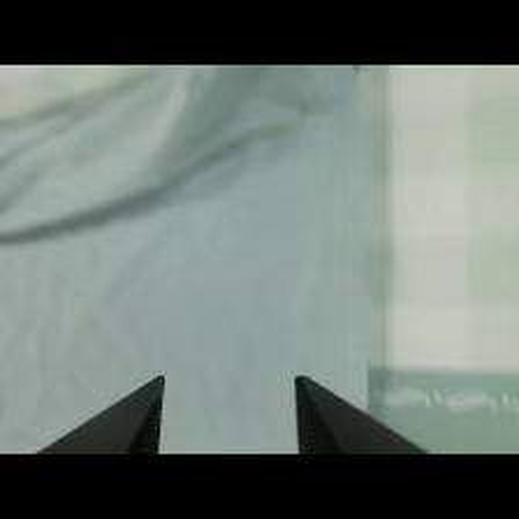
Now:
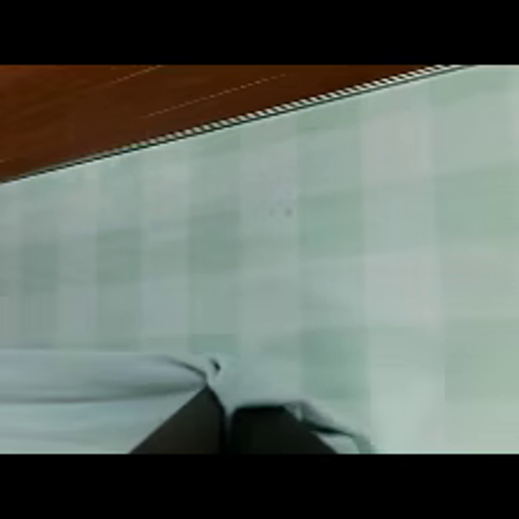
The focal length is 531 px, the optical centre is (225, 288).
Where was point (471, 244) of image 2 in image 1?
out of view
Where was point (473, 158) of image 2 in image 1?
out of view
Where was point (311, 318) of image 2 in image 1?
out of view
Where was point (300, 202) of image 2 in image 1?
out of view
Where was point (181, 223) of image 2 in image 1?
out of view
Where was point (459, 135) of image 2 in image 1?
out of view
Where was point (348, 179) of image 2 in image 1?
out of view
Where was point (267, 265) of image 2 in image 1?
out of view
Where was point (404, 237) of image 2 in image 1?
out of view
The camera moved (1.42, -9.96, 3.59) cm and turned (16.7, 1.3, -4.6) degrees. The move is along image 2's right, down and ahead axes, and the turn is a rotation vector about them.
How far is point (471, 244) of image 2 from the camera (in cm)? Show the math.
Same point in image 1: out of view, so can't triangulate
Depth ≈ 28.6 cm
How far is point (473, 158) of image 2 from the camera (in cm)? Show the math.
Same point in image 1: out of view, so can't triangulate
Depth ≈ 29.3 cm
